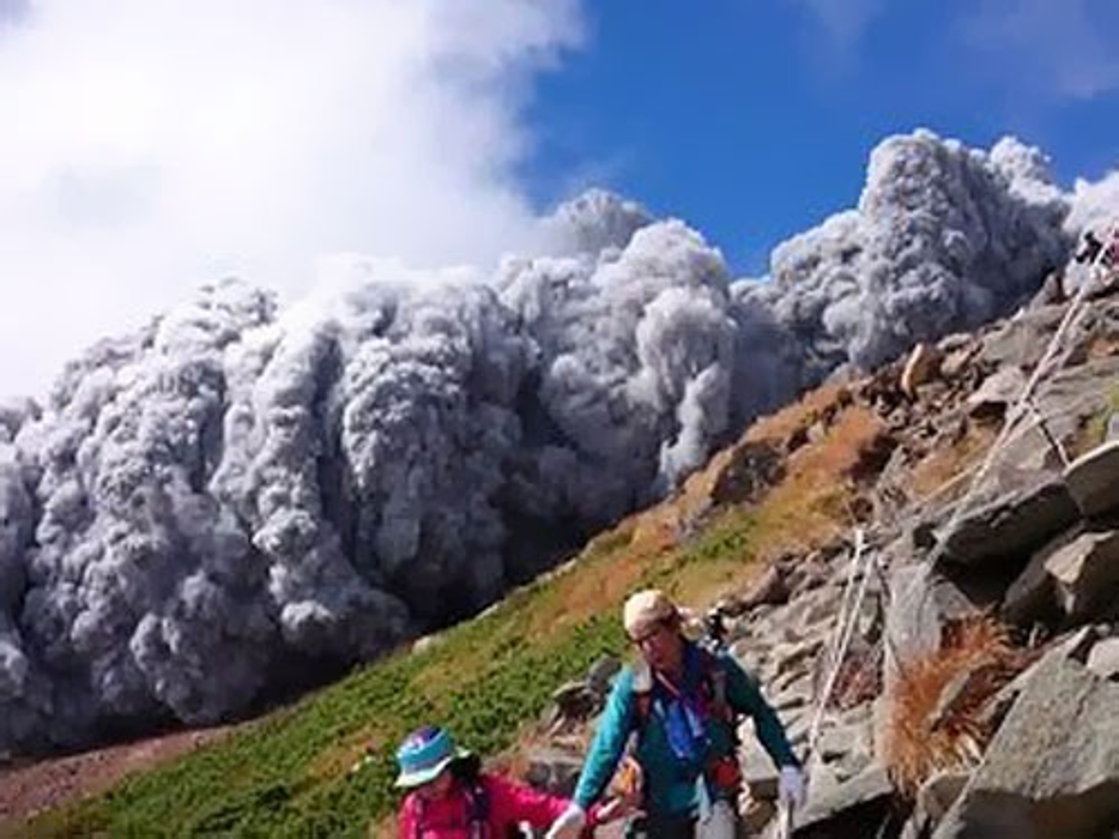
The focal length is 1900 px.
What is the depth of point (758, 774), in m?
11.461
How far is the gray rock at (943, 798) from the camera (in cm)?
908.6
